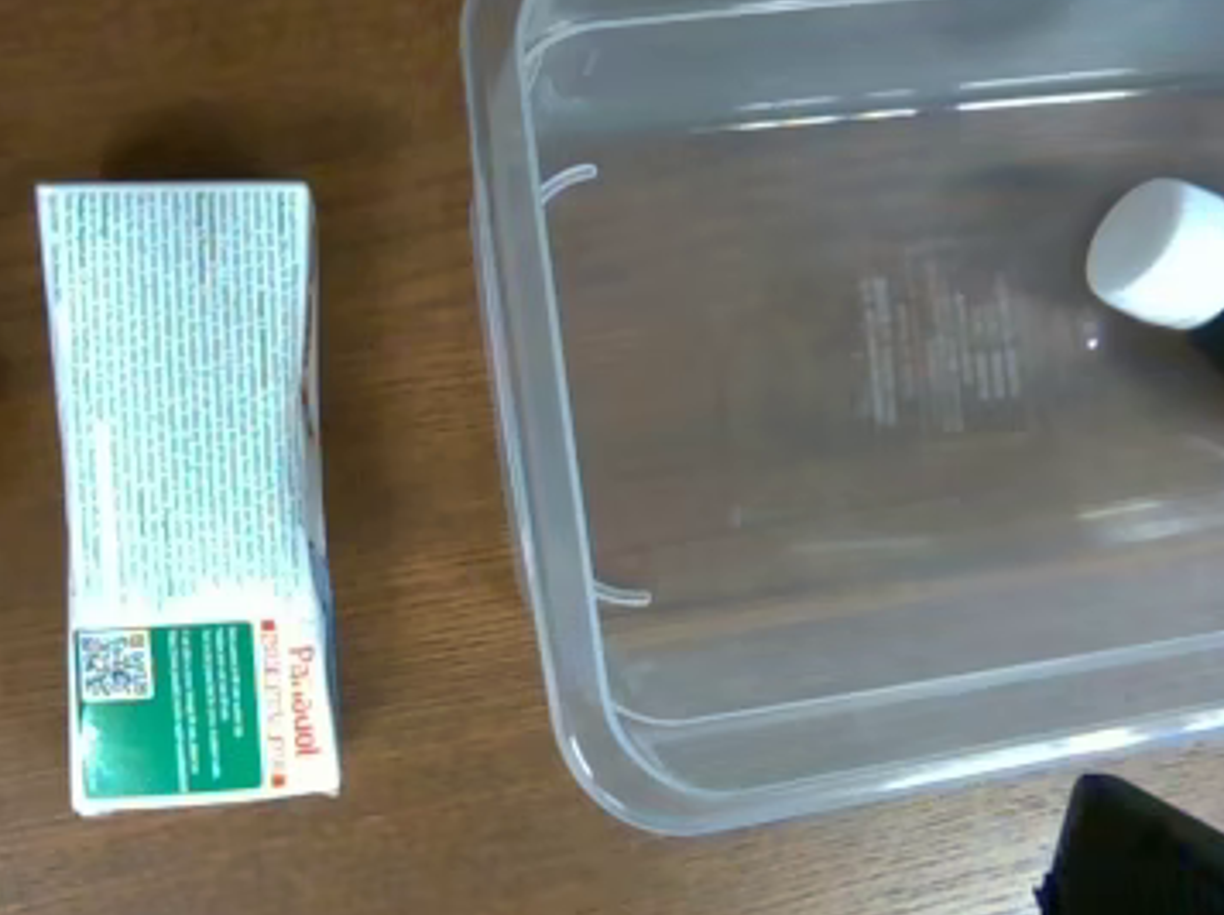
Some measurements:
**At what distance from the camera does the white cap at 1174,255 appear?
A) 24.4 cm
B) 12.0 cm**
A)

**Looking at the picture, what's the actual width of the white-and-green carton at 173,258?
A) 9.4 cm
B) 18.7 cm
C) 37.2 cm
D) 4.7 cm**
D)

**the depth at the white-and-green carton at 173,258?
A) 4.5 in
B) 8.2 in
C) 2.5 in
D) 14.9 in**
B)

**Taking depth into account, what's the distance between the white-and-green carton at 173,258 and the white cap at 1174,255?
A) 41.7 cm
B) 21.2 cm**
B)

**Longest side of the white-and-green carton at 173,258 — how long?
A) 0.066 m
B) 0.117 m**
B)

